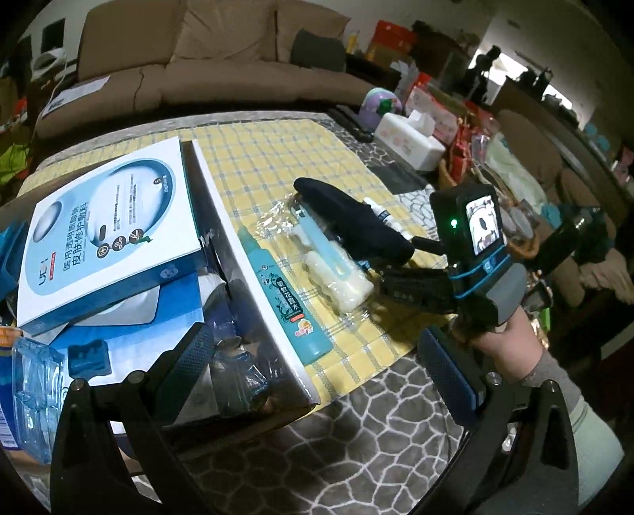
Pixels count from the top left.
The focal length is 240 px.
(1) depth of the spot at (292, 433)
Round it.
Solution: ~0.17m
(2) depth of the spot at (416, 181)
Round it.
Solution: ~0.52m
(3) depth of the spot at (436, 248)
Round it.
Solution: ~0.29m
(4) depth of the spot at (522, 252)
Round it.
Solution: ~0.38m
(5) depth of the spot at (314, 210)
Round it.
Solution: ~0.31m
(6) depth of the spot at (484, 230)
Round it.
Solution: ~0.17m
